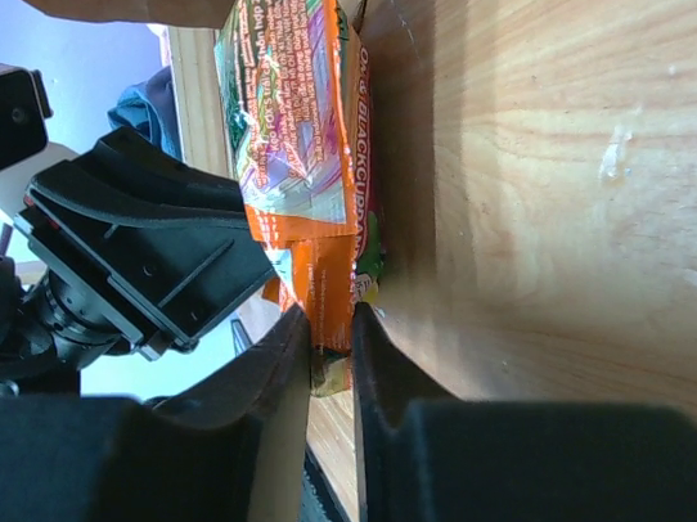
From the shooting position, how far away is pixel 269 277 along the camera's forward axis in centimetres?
22.3

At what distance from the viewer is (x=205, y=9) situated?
1.037ft

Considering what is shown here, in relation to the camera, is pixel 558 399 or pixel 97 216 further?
pixel 97 216

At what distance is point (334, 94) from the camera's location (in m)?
0.11

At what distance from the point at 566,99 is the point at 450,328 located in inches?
2.85

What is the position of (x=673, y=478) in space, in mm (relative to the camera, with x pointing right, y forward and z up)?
(20, 30, -13)

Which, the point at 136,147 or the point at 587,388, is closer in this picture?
the point at 587,388

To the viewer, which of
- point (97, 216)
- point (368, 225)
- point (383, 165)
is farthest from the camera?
point (97, 216)

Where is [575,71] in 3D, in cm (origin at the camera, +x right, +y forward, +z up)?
(4.0, 8.6, 3.3)

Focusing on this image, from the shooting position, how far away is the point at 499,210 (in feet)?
0.37

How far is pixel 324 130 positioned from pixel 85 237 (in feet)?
0.50

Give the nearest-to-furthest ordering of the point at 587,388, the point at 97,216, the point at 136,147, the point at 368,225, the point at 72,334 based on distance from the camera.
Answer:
the point at 587,388, the point at 368,225, the point at 97,216, the point at 136,147, the point at 72,334

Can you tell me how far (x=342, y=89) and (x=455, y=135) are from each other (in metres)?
0.03

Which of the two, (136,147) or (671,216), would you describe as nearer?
(671,216)

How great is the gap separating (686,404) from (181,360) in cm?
85.4

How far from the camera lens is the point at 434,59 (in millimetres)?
130

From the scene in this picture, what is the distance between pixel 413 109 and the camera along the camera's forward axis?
0.14 m

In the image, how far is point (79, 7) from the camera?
28.1 centimetres

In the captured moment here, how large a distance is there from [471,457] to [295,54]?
0.346 ft

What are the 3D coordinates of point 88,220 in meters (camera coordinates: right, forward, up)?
(-0.116, 0.223, 0.018)

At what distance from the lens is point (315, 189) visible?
0.391 ft

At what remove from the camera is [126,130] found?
0.842 ft

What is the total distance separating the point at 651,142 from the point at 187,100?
1.725ft
